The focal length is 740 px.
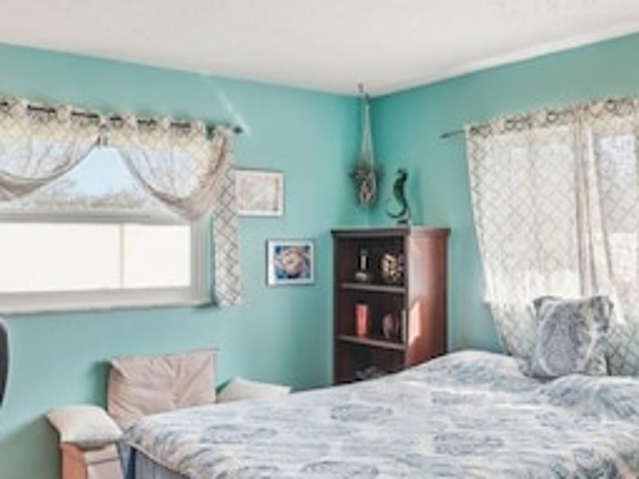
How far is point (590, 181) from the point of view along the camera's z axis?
379cm

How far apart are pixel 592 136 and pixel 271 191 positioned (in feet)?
6.88

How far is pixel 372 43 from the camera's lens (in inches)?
158

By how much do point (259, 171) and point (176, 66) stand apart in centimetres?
85

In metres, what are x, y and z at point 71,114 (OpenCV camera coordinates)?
(-1.36, -0.69, 4.17)

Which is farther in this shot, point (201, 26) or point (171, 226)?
point (171, 226)

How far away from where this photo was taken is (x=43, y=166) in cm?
413

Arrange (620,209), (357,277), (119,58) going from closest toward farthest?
(620,209)
(119,58)
(357,277)

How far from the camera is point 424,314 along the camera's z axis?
4.62m

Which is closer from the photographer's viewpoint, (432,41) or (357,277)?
(432,41)

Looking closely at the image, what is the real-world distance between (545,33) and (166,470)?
2780 mm

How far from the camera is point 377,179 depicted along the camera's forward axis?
5299 millimetres

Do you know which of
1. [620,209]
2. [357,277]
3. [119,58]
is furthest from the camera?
[357,277]

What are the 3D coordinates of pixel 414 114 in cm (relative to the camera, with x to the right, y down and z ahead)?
(65, -85, 505)

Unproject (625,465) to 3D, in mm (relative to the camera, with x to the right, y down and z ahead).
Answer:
(1174, 863, 2796)

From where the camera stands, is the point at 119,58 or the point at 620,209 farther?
the point at 119,58

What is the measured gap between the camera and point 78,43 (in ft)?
13.3

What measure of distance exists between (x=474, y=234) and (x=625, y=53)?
136 centimetres

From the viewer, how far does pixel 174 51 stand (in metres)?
4.17

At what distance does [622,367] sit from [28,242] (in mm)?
3234

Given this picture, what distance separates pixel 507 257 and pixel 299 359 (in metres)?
1.64

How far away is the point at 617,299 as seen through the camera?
367 cm

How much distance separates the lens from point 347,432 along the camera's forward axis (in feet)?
10.1
